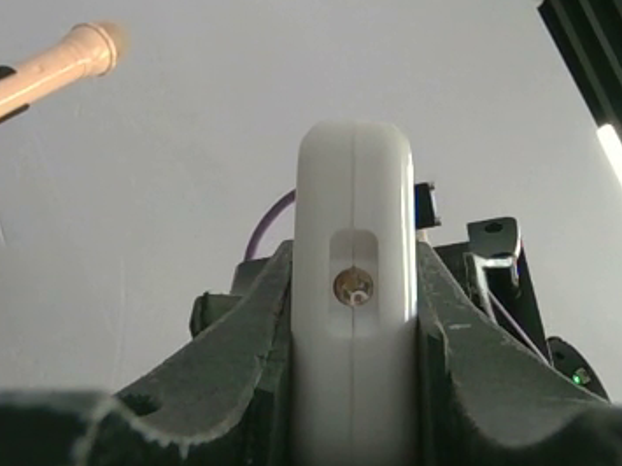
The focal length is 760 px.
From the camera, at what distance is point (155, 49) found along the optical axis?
929 mm

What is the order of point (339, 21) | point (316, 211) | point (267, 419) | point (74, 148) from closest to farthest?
1. point (267, 419)
2. point (316, 211)
3. point (74, 148)
4. point (339, 21)

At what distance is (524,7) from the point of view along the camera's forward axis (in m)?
1.042

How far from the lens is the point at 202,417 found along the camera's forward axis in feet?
0.244

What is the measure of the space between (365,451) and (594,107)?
2754 millimetres

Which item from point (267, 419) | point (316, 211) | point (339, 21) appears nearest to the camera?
point (267, 419)

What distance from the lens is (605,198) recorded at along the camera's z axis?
1.016 meters

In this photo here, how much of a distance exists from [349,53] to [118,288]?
1.350ft

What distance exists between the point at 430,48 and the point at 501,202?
0.230 metres

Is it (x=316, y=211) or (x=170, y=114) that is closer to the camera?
(x=316, y=211)

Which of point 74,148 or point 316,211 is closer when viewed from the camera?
point 316,211

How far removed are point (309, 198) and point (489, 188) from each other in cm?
91.4

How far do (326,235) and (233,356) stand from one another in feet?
0.066

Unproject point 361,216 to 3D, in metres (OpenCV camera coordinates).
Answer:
(0.007, -0.002, 0.102)

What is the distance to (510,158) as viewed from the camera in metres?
0.997

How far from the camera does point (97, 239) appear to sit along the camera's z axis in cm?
88.1

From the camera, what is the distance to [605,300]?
993 millimetres

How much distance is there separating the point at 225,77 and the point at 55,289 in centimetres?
31.9

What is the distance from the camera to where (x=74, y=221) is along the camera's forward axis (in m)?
0.878

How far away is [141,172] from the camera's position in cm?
90.2

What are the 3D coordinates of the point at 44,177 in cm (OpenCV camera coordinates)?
(-30.1, -6.4, 87.9)

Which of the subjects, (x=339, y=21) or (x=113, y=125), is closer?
(x=113, y=125)

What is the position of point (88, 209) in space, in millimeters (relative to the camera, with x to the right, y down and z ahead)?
(-252, -29, 884)
